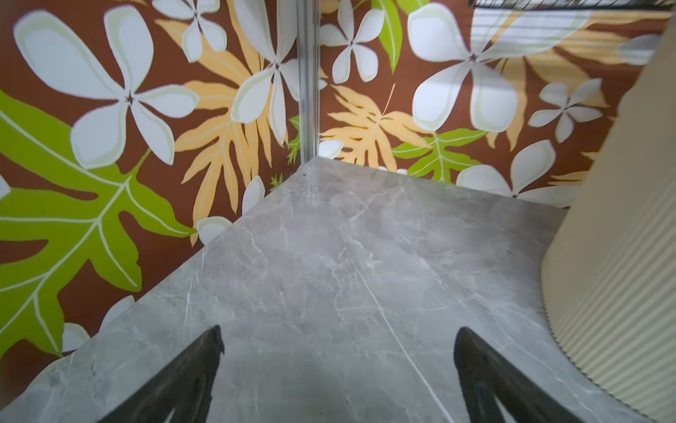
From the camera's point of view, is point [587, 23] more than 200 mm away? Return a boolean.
true
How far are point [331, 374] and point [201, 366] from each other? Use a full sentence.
The distance separating point [331, 374] and point [201, 366] is roughly 160 mm.
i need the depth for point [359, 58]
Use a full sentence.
The distance from the camera to point [359, 58] comes out to 491 mm.
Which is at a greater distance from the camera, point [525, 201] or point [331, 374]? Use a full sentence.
Between point [525, 201] and point [331, 374], the one lying at greater depth is point [525, 201].
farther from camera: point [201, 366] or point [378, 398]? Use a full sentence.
Of the pair point [201, 366] and point [378, 398], the one farther out is point [378, 398].
